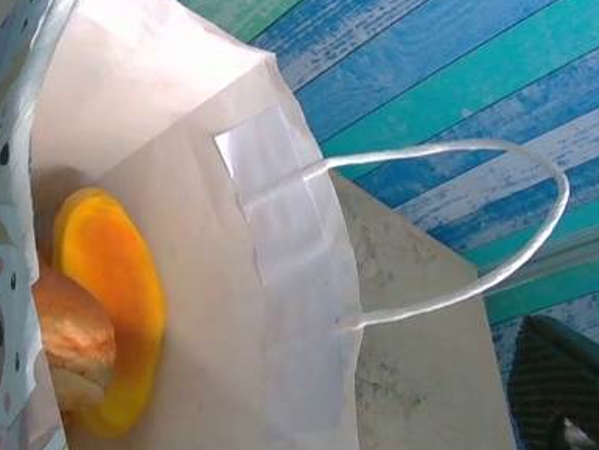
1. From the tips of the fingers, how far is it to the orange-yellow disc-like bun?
22.4 centimeters.
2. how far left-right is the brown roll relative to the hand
6.0 centimeters to the left.
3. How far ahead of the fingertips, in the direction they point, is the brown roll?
9.9 centimeters.
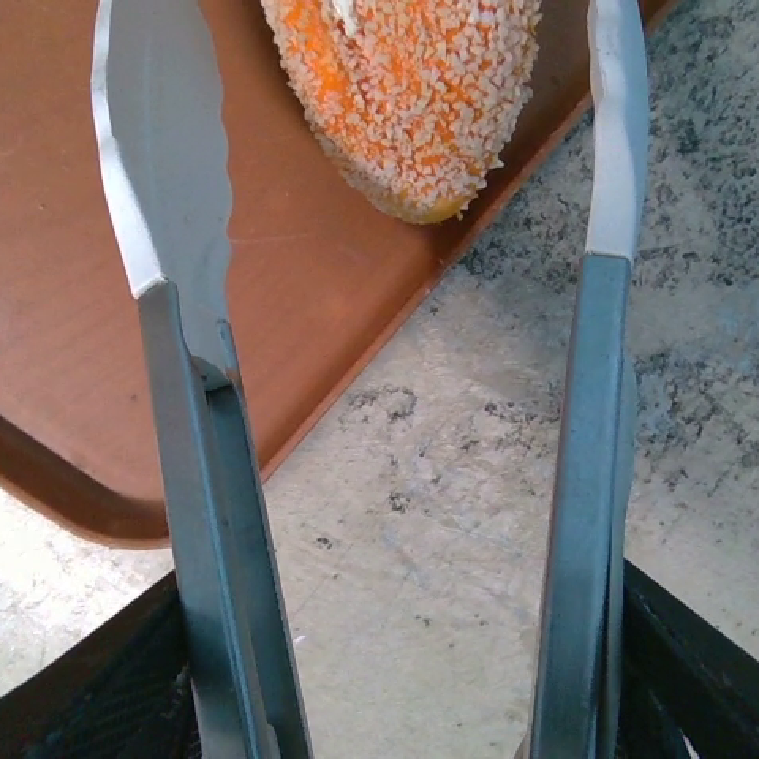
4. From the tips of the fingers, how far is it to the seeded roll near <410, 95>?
9.7 centimeters.
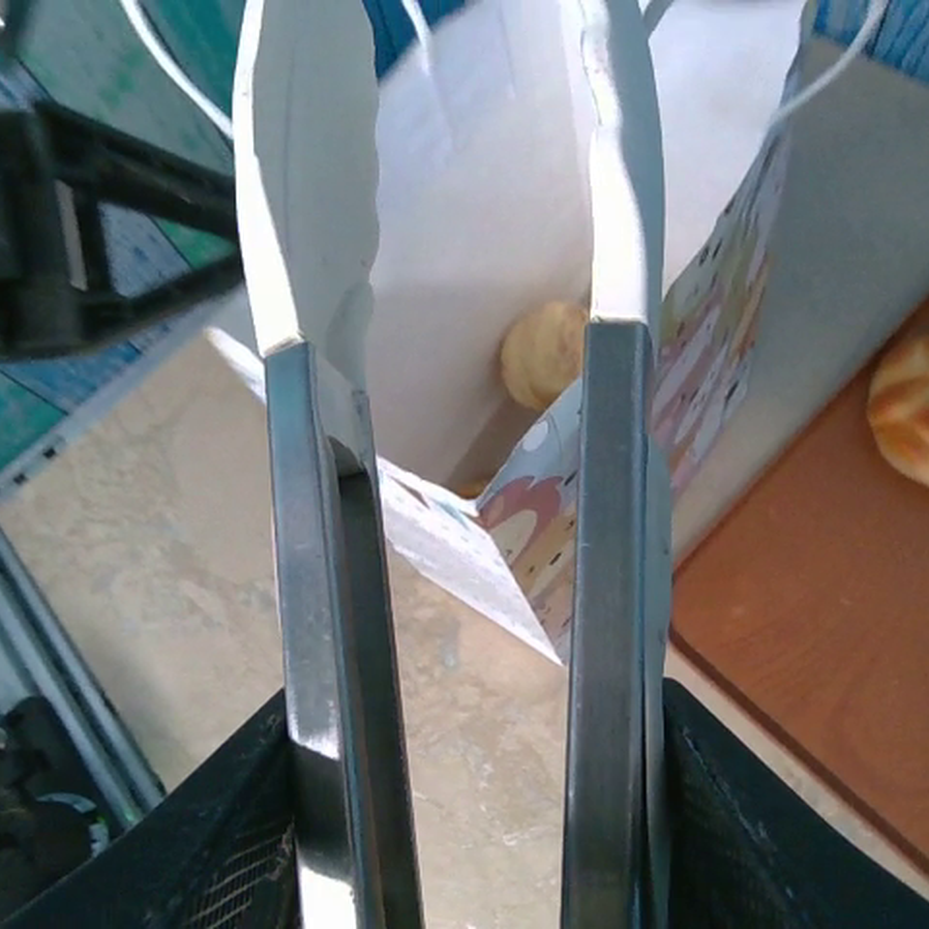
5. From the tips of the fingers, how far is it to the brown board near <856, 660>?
37.8 centimeters.
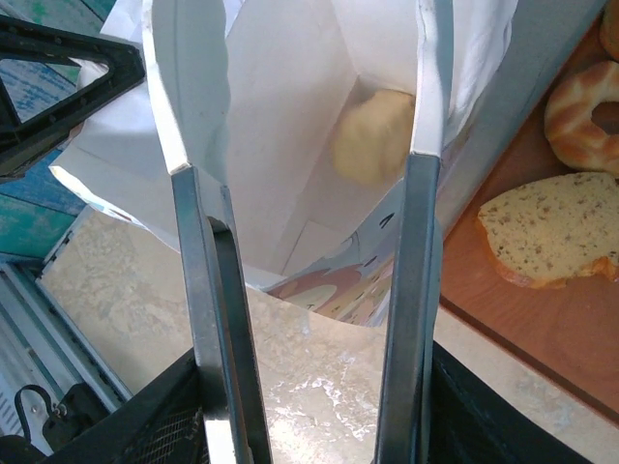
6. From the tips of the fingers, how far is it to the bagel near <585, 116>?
34.7 centimeters.
